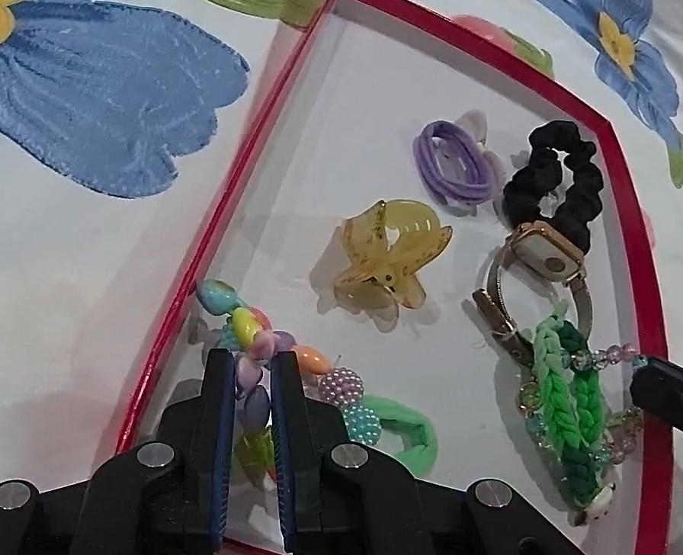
The surface at (428, 520) is less than 60 mm from camera, true?

No.

How far is the surface at (398, 452) from me, looking through this camera (mm)? Tell me briefly.

Close to 147 mm.

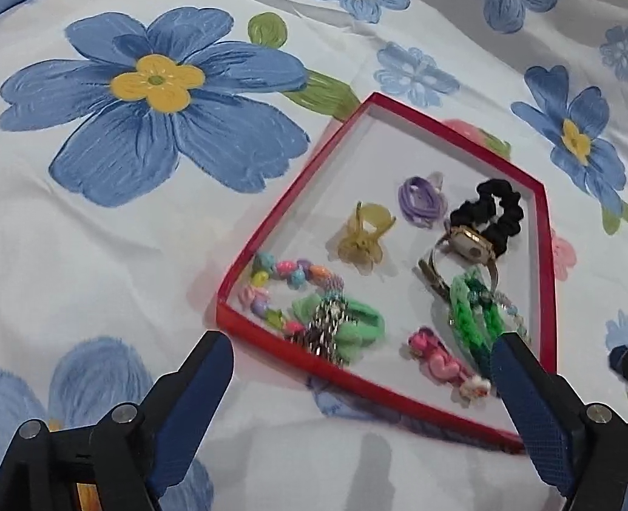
The surface at (126, 17) is less than 620 mm from camera, true?

Yes.

How far is the surface at (271, 298) from me, looking through this camera (mm)? Tell me briefly.

Close to 220 mm.

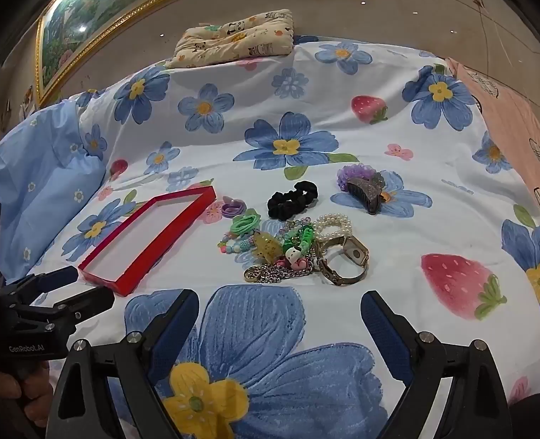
The surface at (331, 259) is less than 130 mm from camera, true?

No.

How far is the surface at (174, 101) from me, looking through this camera (mm)? Tell me briefly.

Close to 599 mm.

